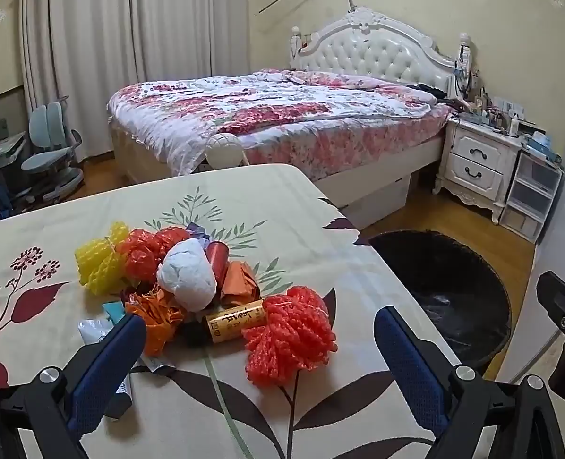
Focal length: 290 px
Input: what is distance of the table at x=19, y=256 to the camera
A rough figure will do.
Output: Roughly 29 cm.
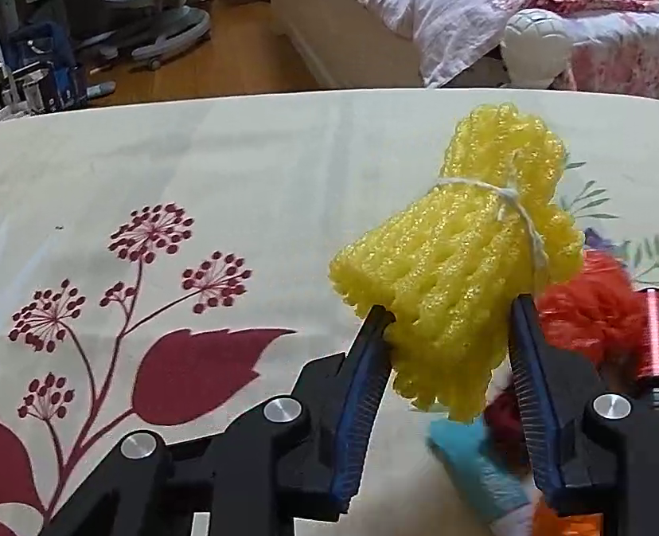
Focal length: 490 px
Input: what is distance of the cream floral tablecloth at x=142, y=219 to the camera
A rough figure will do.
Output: Roughly 31 cm.
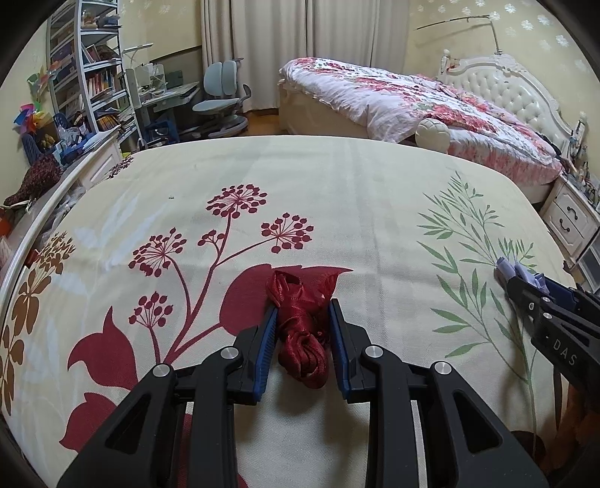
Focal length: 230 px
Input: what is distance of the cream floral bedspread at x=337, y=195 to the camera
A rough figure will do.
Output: Roughly 21 cm.
